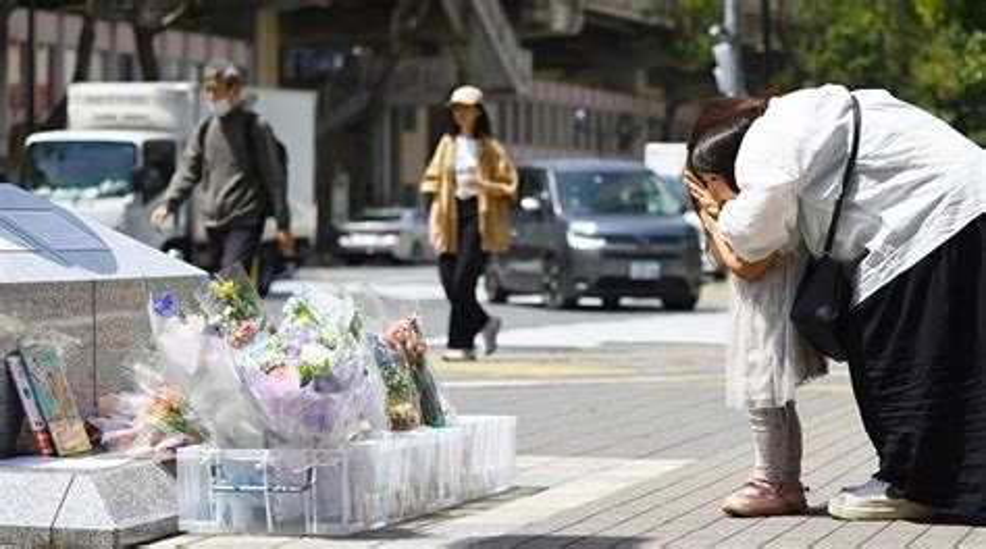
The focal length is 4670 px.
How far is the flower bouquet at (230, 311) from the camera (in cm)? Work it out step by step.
Opposite edges: (220, 272), (243, 347)
Physical size ≈ 26.8 cm
Size in pixels = √((243 - 220)² + (347 - 272)²) = 78 px
Depth = focal length · physical size / size in pixels = 4670 · 26.8 / 78 = 1604.6 cm
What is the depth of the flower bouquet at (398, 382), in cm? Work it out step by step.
Opposite edges: (380, 336), (402, 430)
Physical size ≈ 34.1 cm
Size in pixels = √((402 - 380)² + (430 - 336)²) = 97 px
Depth = focal length · physical size / size in pixels = 4670 · 34.1 / 97 = 1641.7 cm
